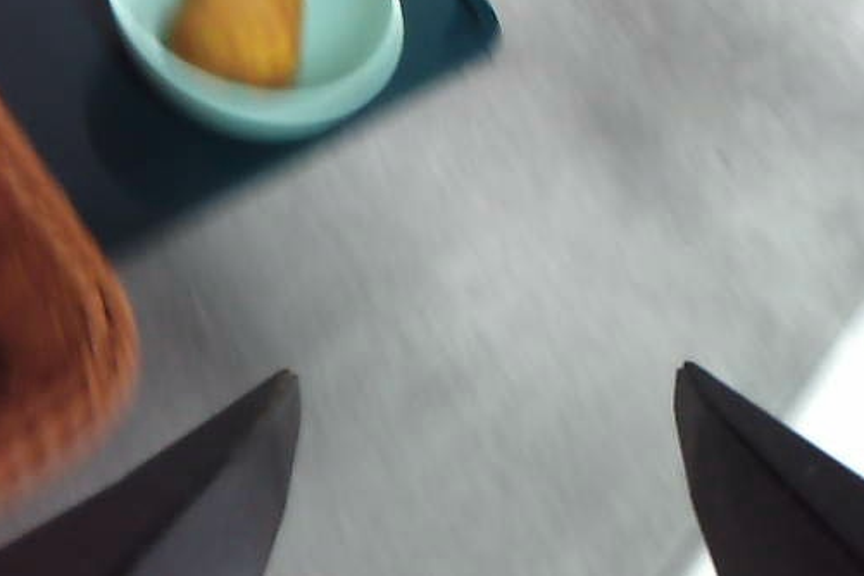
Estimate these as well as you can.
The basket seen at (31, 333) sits 20.2 cm from the gripper's fingertips.
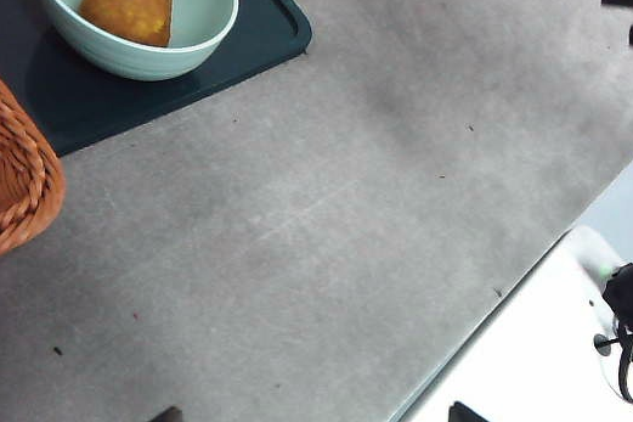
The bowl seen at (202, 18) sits 33.6 cm from the gripper's fingertips.
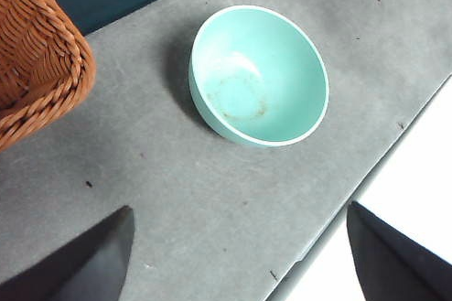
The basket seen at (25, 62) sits 23.0 cm from the gripper's fingertips.
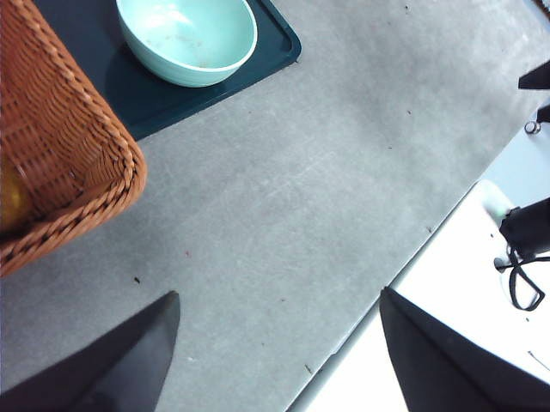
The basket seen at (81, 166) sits 22.9 cm from the gripper's fingertips.
